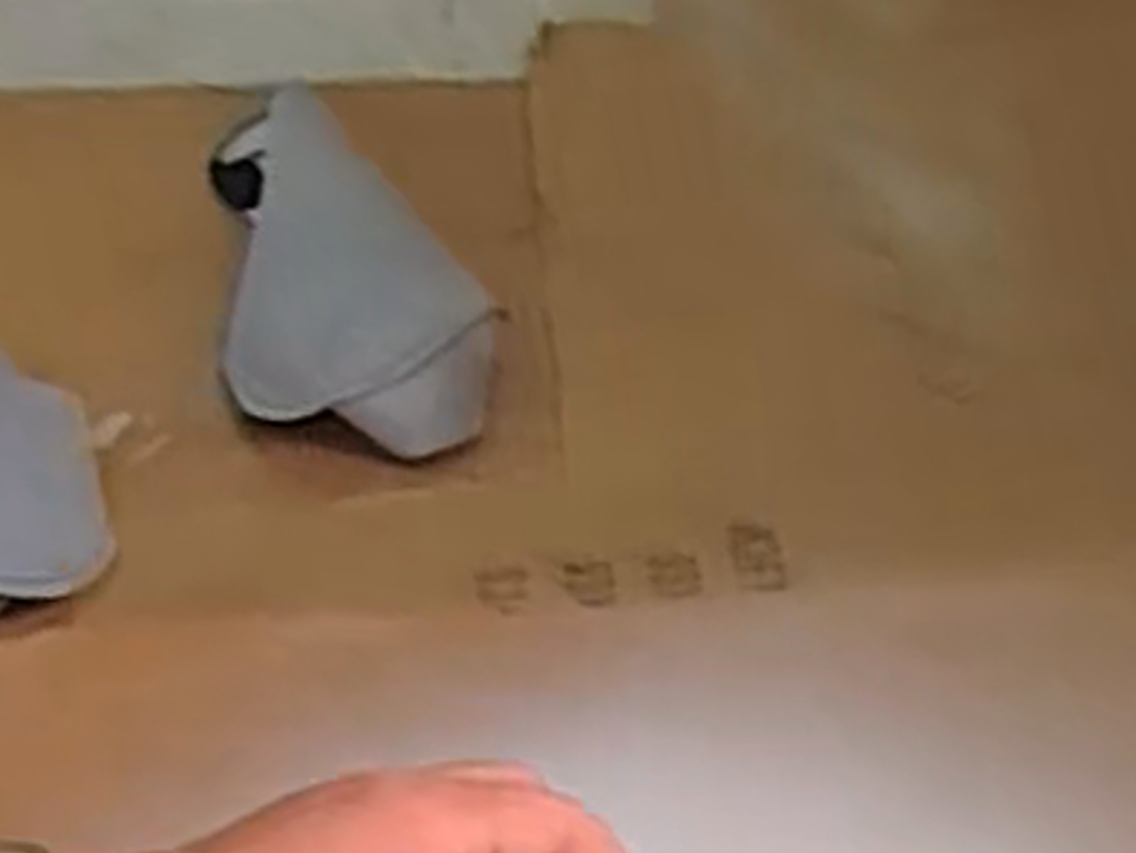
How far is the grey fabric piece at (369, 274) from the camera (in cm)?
99.8
